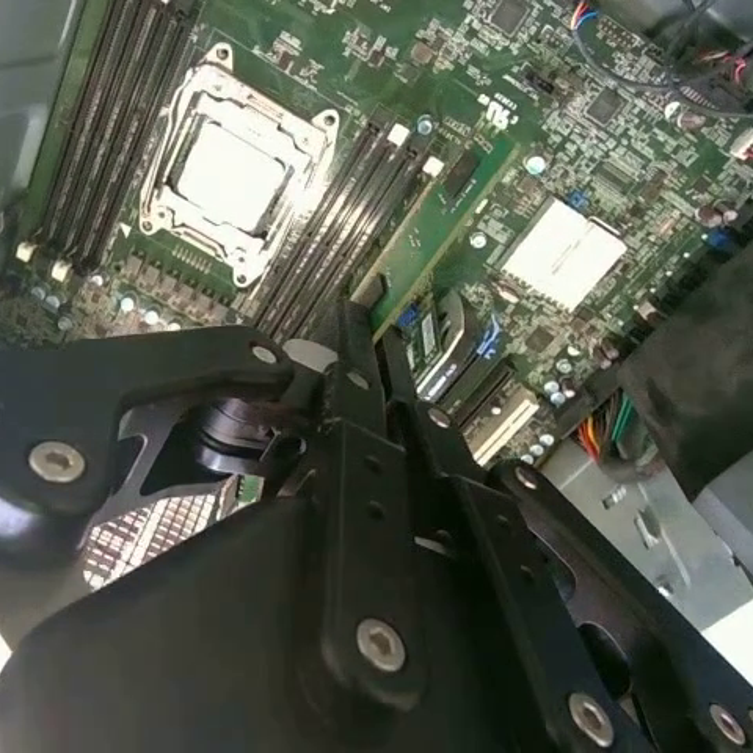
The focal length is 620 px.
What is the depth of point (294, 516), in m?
0.088
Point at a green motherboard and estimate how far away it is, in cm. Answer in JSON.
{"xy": [443, 140], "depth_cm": 28.7}
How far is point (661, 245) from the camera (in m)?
0.301
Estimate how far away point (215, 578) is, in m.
0.073
